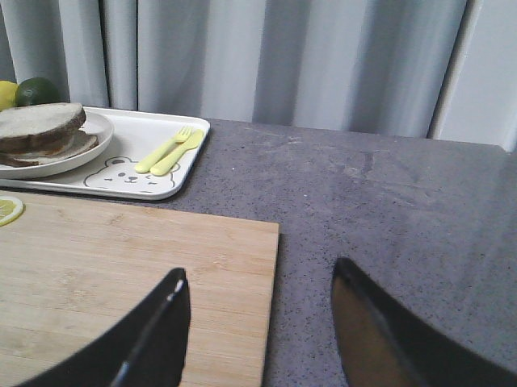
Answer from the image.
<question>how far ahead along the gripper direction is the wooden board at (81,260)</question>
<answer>21.9 cm.</answer>
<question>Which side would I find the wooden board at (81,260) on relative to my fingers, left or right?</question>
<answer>Left.</answer>
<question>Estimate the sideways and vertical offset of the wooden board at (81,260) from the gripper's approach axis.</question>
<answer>16.3 cm to the left and 12.2 cm down.</answer>
